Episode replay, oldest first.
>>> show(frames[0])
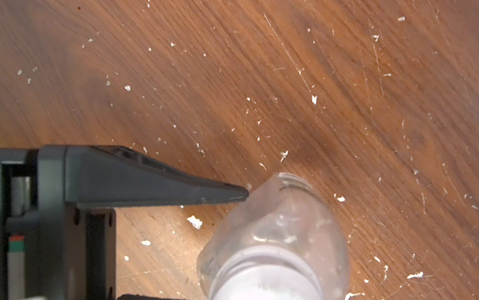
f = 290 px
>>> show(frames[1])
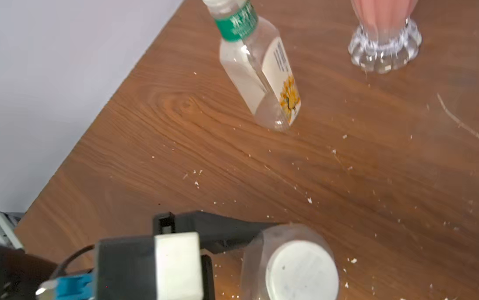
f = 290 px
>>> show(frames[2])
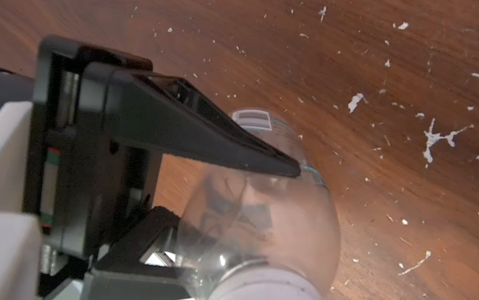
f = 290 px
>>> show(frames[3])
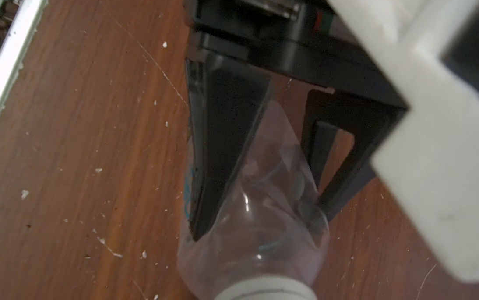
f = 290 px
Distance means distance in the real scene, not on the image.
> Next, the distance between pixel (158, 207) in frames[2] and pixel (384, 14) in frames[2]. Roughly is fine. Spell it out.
one hundred ninety-eight millimetres
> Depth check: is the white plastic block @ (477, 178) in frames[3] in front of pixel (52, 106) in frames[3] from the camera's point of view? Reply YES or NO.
YES
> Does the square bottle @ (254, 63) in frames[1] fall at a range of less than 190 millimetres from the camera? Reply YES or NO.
NO
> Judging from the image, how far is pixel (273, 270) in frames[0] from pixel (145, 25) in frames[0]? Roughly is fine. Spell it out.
two hundred forty-three millimetres
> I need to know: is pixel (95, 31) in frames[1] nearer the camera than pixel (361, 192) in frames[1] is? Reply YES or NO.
NO
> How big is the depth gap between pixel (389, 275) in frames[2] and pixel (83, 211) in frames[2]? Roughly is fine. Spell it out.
eighty-five millimetres
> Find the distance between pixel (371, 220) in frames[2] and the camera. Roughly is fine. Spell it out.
two hundred nine millimetres
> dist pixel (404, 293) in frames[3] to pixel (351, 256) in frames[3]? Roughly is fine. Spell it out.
one hundred seventeen millimetres
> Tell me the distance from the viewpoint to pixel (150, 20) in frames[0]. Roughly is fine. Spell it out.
two hundred sixty-four millimetres
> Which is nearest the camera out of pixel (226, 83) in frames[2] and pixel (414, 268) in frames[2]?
pixel (414, 268) in frames[2]
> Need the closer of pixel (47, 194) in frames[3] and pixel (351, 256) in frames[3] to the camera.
pixel (47, 194) in frames[3]
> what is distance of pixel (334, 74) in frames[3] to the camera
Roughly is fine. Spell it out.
one hundred millimetres
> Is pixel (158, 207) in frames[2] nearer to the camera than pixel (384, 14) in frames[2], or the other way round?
pixel (158, 207) in frames[2]
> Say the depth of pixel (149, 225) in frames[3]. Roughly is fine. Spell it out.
two hundred eighteen millimetres
